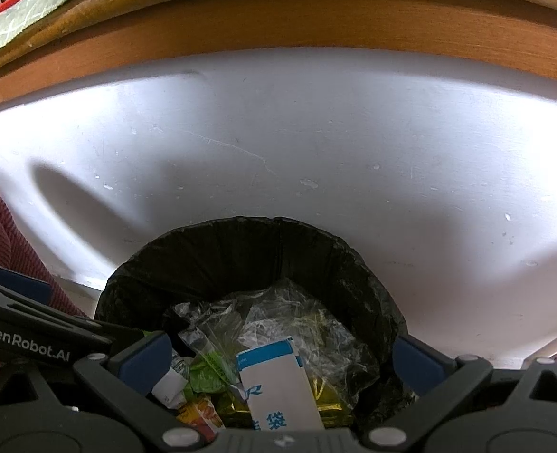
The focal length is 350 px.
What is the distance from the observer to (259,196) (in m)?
0.336

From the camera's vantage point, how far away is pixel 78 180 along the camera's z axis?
1.334ft

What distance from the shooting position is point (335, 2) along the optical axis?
5.85 inches

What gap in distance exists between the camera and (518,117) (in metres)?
0.188

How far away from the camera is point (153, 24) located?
0.601 feet

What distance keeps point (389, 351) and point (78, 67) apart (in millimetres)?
342

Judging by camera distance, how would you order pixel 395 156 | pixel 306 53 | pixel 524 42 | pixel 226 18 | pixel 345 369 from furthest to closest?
1. pixel 345 369
2. pixel 395 156
3. pixel 306 53
4. pixel 226 18
5. pixel 524 42

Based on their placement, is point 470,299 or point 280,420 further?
point 470,299

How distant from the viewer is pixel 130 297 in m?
0.346

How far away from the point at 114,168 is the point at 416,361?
1.194 feet

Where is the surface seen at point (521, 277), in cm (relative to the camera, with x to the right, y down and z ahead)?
(25.6, 4.9, 30.7)

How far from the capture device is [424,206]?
282mm

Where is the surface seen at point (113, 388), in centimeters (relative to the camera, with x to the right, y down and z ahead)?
(-3.9, 3.7, 6.9)

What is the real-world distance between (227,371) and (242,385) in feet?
0.073

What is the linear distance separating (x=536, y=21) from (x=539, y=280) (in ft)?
0.942

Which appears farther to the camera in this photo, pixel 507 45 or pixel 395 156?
pixel 395 156

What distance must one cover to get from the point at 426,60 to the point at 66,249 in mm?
694

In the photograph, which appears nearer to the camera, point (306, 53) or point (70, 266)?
point (306, 53)

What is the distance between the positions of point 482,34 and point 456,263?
0.799 ft

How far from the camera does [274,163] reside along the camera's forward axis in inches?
11.70

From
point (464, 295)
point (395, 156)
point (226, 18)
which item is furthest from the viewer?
point (464, 295)

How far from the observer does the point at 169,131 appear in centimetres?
29.8

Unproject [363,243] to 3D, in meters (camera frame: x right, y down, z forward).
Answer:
(0.084, 0.016, 0.344)
